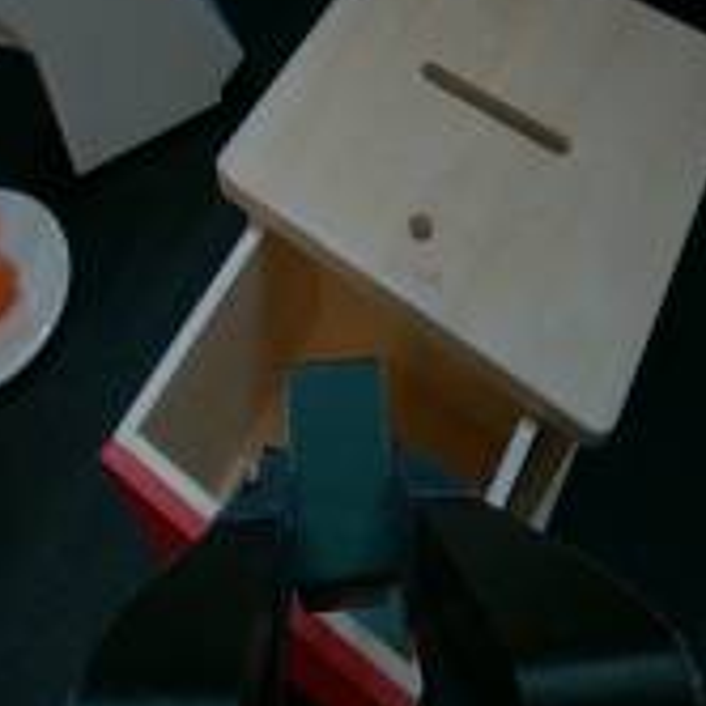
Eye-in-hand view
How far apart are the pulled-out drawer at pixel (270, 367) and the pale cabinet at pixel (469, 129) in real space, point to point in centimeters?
11.9 cm
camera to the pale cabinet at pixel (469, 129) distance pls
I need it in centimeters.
25.7 cm
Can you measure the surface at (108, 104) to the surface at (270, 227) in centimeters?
18.8 cm
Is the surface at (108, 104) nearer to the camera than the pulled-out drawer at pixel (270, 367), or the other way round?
the pulled-out drawer at pixel (270, 367)
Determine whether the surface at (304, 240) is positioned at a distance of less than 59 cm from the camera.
yep
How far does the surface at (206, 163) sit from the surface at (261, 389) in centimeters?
14.9 cm
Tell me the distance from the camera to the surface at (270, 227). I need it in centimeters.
24.9 cm
